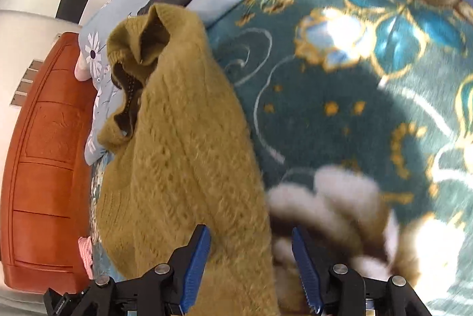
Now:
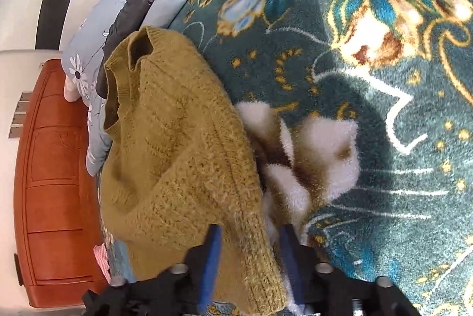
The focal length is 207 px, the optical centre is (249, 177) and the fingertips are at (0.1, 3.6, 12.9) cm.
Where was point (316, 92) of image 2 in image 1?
[435, 192]
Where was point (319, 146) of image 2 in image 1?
[423, 251]
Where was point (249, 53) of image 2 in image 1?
[354, 104]
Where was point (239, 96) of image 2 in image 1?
[334, 157]
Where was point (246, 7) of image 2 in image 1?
[344, 38]
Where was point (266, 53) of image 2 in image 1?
[378, 113]
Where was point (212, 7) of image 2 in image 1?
[284, 18]
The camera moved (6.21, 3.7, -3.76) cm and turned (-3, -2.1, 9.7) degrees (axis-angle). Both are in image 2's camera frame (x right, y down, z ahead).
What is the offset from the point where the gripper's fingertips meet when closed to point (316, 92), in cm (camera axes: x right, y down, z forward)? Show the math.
Match in image 1: (435, 192)
Lens distortion: too large to triangulate
Estimated depth: about 11.0 cm
Right of the camera: about 4.0 cm
Down from the camera: about -5.0 cm
Offset = (right, down, depth) - fingertips = (4.0, -5.0, 11.0) - (0.1, 3.6, 12.9) = (3.9, -8.6, -1.9) cm
Would the fingertips close on that exact spot? no
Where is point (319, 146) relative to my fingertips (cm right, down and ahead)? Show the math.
Match in image 1: (423, 251)
Lens distortion: too large to triangulate
Estimated depth: about 11.1 cm
Right of the camera: about 3.9 cm
Down from the camera: about -1.7 cm
Offset = (right, down, depth) - fingertips = (3.9, -1.7, 11.1) - (0.1, 3.6, 12.9) = (3.8, -5.3, -1.8) cm
Would the fingertips close on that exact spot? no
